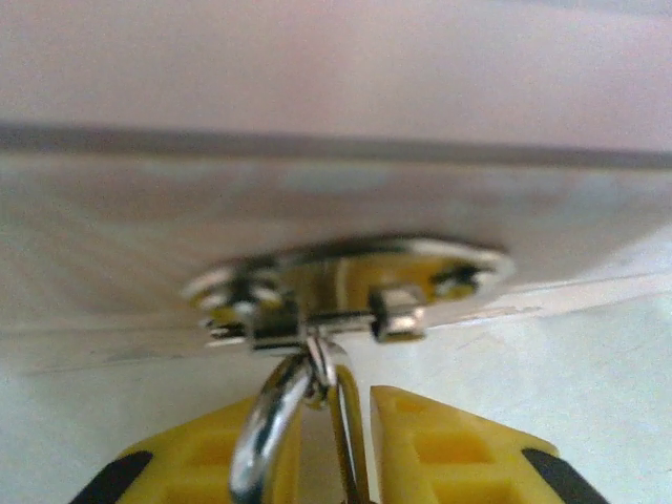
How far does the camera sit from the spot at pixel column 475, row 437 in inches? Write numbers in words. Answer: Three inches.
I'd like to know the distance between the spot at pixel column 490, row 445 and the spot at pixel column 600, row 337. Use inches. Write numbers in words. Answer: Three inches.
What's the range from the camera to the spot at pixel column 479, row 397 in inches? Write numbers in words. Answer: Four inches.
Is the spot at pixel column 592, row 457 located more distant from the camera compared to the spot at pixel column 149, row 408? Answer yes or no. Answer: Yes.
So how far away from us is the spot at pixel column 600, row 337 in this picture in inches? Write numbers in words. Answer: Five inches.
Please estimate how far the spot at pixel column 60, row 376 lies from the spot at pixel column 475, row 437. Use inches. Write numbers in words. Answer: Three inches.
Determine the distance from the spot at pixel column 149, row 408 to the spot at pixel column 479, row 397. Use inches. Write numbers in words. Answer: Three inches.
